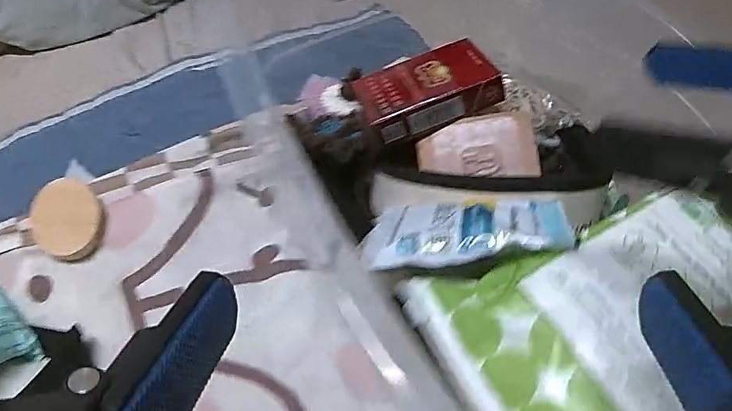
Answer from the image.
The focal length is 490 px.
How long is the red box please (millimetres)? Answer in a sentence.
The physical length of the red box comes to roughly 90 mm.

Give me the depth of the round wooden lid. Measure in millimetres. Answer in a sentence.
The round wooden lid appears at a camera distance of 303 mm.

